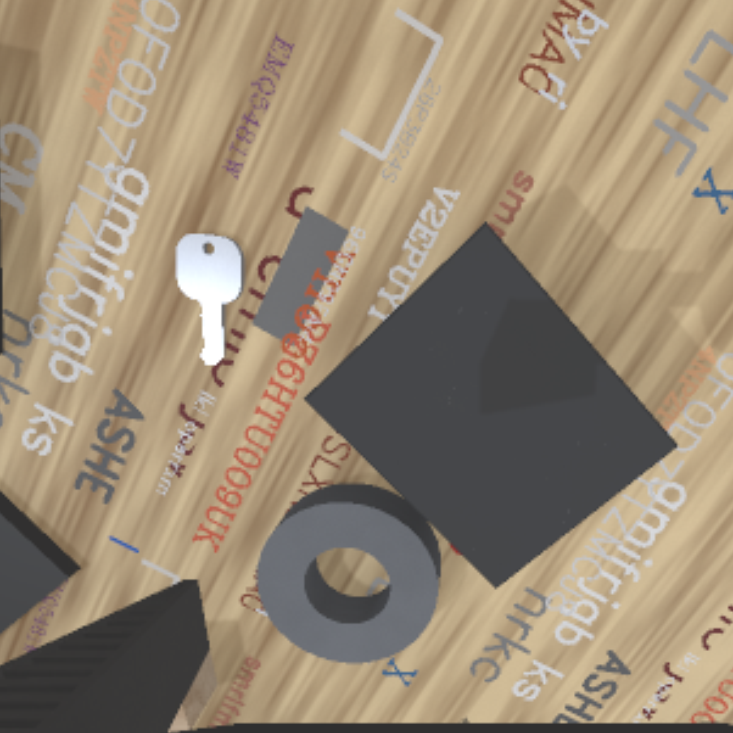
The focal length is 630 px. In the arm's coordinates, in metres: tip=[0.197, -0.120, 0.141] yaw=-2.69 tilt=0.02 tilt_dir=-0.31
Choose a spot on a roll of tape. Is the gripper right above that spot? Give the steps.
Roll of tape: pixel (332, 610)
Going straight down, the gripper lands at: (477, 457)
Offset right in the picture ≈ -0.056 m
Offset up in the picture ≈ -0.073 m
Picture right, in the arm's axes = (cos(yaw), sin(yaw)) = (cos(-2.69), sin(-2.69)) = (-0.900, -0.436)
Picture up, in the arm's axes = (-sin(yaw), cos(yaw)) = (0.436, -0.900)
Move = offset right × picture right + offset up × picture up = -0.056 × (-0.900, -0.436) + (-0.073) × (0.436, -0.900) = (0.019, 0.090) m
Target = tip + move = (0.197, -0.120) + (0.019, 0.090) = (0.216, -0.030) m
Length of the move = √(0.019² + 0.090²) = 0.092 m
Lined up (within 0.02 m)? 0.092 ≥ 0.02, so no
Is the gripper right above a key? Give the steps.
Key: pixel (210, 283)
Going straight down, the gripper lands at: (477, 457)
Offset right in the picture ≈ -0.090 m
Offset up in the picture ≈ 0.049 m
Picture right, in the arm's axes = (cos(yaw), sin(yaw)) = (cos(-2.69), sin(-2.69)) = (-0.900, -0.436)
Picture up, in the arm's axes = (-sin(yaw), cos(yaw)) = (0.436, -0.900)
Move = offset right × picture right + offset up × picture up = -0.090 × (-0.900, -0.436) + 0.049 × (0.436, -0.900) = (0.102, -0.005) m
Target = tip + move = (0.197, -0.120) + (0.102, -0.005) = (0.299, -0.125) m
Length of the move = √(0.102² + (-0.005)²) = 0.102 m
Lined up (within 0.02 m)? 0.102 ≥ 0.02, so no
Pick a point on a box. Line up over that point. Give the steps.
Box: pixel (490, 410)
Going straight down, the gripper lands at: (477, 457)
Offset right in the picture ≈ 0.004 m
Offset up in the picture ≈ 0.015 m
Picture right, in the arm's axes = (cos(yaw), sin(yaw)) = (cos(-2.69), sin(-2.69)) = (-0.900, -0.436)
Picture up, in the arm's axes = (-sin(yaw), cos(yaw)) = (0.436, -0.900)
Move = offset right × picture right + offset up × picture up = 0.004 × (-0.900, -0.436) + 0.015 × (0.436, -0.900) = (0.003, -0.015) m
Target = tip + move = (0.197, -0.120) + (0.003, -0.015) = (0.200, -0.135) m
Length of the move = √(0.003² + (-0.015)²) = 0.015 m
Lined up already (within 0.02 m)? 0.015 < 0.02, so yes
